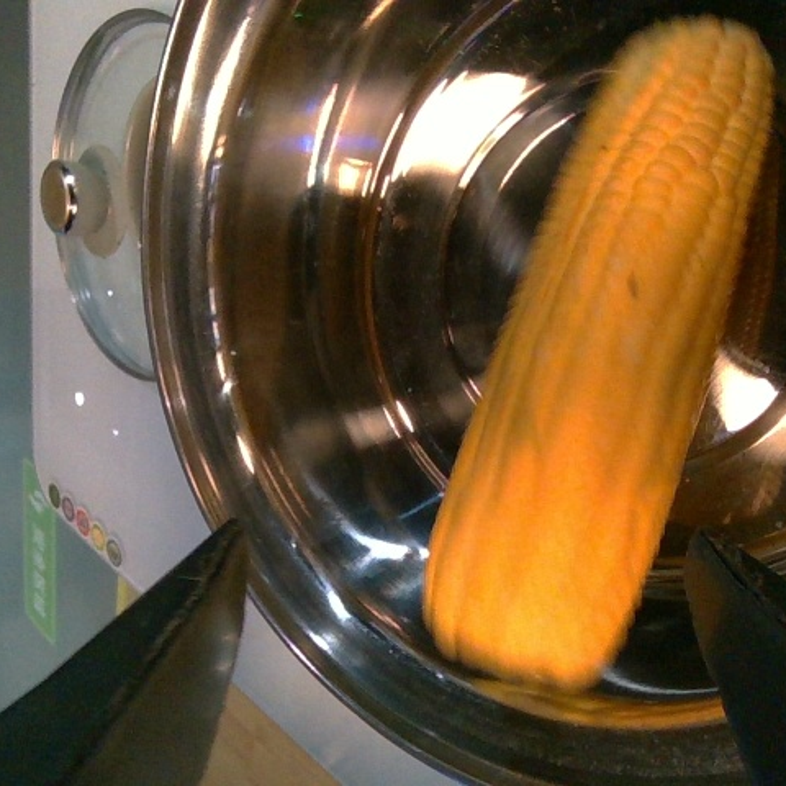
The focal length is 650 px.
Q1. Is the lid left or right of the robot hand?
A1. Left

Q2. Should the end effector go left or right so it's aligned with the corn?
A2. Right

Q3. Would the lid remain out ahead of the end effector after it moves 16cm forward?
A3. Yep

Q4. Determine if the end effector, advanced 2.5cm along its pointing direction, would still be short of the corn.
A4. Yep

